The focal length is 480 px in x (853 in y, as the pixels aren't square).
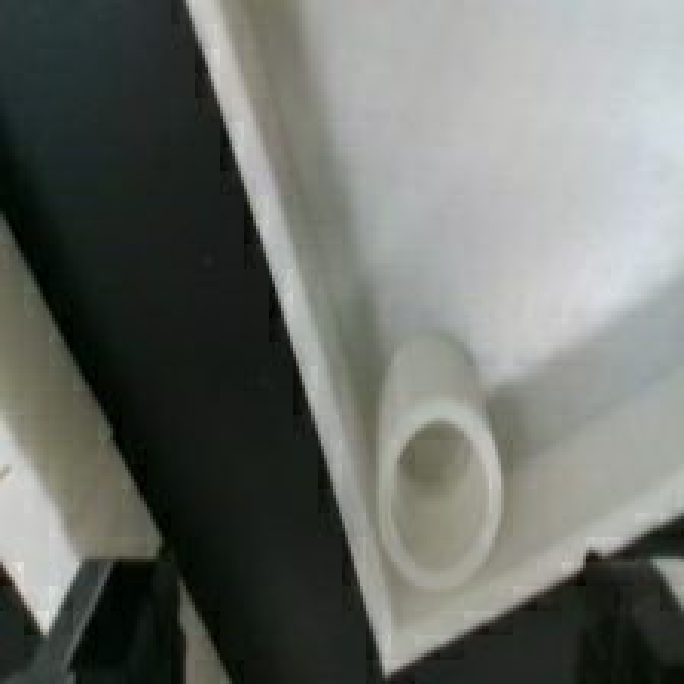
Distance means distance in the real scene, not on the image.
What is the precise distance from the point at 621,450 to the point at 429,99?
0.078 m

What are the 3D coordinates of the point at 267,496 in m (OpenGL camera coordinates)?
(-0.027, -0.030, -0.162)

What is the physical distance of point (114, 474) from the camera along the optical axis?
0.155 meters

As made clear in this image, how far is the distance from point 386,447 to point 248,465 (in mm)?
54

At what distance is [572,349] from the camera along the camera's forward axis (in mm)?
144

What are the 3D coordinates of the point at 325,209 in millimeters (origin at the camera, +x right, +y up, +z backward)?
(-6, 21, -138)

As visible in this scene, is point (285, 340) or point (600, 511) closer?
point (600, 511)

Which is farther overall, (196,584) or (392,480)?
(196,584)

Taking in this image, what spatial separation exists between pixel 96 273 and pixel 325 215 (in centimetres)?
7.2

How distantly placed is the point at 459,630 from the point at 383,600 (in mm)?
22

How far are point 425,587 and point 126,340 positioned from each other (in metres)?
0.100

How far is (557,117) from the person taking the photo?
131 mm

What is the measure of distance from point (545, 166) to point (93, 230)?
13.2 cm

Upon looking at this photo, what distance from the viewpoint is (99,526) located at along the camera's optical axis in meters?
0.146

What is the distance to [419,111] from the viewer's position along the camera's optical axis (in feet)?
0.434

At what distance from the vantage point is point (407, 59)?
130mm

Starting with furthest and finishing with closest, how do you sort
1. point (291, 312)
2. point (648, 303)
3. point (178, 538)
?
point (178, 538), point (648, 303), point (291, 312)

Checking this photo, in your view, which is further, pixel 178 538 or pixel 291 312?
pixel 178 538

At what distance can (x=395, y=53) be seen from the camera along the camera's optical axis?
129mm

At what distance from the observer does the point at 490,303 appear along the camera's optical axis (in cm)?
14.2

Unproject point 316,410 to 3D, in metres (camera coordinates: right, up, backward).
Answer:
(-0.008, -0.011, -0.123)

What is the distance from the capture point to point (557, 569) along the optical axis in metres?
0.129

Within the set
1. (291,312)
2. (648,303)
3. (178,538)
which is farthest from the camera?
(178,538)
